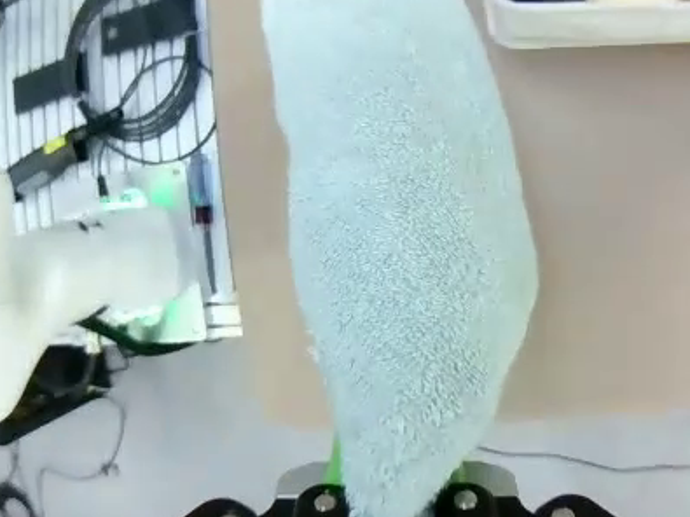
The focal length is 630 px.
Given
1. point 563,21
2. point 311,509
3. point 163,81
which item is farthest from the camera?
point 163,81

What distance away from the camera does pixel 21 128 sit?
0.888 m

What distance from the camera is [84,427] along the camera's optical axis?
186.0 centimetres

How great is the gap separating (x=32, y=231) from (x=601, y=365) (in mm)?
602

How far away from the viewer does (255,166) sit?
645 mm

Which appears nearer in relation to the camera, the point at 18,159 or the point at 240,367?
the point at 18,159

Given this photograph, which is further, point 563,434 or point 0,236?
point 563,434

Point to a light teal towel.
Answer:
(393, 247)

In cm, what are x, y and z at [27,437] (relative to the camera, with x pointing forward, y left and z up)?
(193.4, 110.0, -61.0)

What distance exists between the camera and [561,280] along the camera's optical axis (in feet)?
1.891

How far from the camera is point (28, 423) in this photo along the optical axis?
1.417m

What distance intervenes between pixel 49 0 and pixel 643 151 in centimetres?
86.8

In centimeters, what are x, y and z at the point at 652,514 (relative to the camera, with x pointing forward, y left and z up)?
(145.6, -80.5, -69.2)

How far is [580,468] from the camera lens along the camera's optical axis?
1494 millimetres

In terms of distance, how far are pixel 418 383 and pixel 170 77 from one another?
2.611ft

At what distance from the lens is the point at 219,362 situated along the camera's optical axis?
1715 mm

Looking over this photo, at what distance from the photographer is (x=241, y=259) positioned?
0.660 meters
